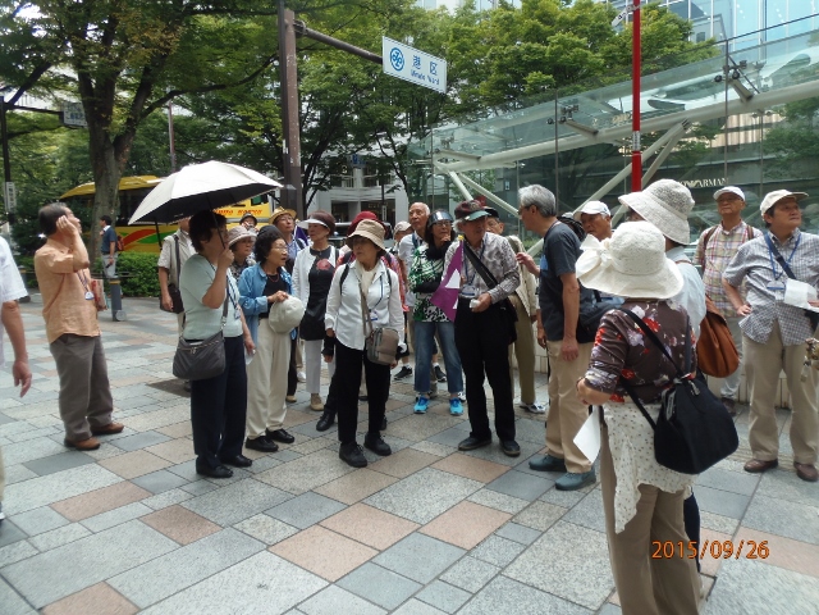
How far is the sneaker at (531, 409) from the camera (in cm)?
462.0
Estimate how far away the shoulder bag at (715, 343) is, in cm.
240.0
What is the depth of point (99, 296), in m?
4.135
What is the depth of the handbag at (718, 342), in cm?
240.0
